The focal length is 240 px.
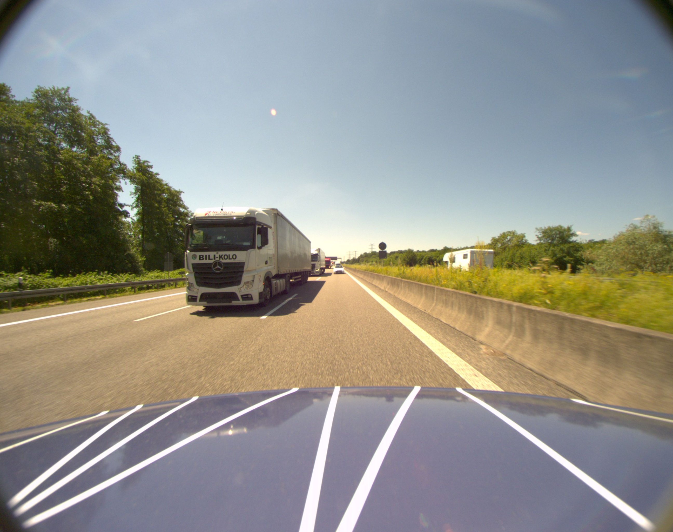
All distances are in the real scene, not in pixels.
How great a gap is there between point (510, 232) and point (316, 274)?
65.1 meters

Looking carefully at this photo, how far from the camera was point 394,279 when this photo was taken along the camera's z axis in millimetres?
12767

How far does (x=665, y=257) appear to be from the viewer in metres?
21.3

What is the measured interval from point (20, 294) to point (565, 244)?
6044 centimetres

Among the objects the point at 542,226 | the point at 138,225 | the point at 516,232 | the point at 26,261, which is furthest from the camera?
the point at 516,232

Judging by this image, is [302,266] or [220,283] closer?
[220,283]

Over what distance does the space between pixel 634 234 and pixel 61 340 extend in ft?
133

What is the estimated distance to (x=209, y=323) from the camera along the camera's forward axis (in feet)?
23.2

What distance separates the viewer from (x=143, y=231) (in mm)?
34626

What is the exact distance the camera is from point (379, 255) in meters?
22.0

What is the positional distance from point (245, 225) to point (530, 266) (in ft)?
170

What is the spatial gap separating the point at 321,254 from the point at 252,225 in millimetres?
27080

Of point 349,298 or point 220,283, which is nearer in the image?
point 220,283

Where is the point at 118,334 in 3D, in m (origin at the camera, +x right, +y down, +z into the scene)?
(-5.77, 1.72, 6.21)

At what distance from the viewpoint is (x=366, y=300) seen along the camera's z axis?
1074 centimetres

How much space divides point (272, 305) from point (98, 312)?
688cm

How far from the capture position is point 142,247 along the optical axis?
3545 cm

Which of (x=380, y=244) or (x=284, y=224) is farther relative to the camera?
(x=380, y=244)

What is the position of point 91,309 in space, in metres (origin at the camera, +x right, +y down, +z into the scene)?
(-10.66, 1.78, 10.20)

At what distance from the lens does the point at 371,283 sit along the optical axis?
18.3 meters

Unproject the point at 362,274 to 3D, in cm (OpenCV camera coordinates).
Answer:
(283, 68, 2742)

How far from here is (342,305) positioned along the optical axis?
9679 millimetres

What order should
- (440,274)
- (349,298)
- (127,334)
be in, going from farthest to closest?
(349,298), (440,274), (127,334)
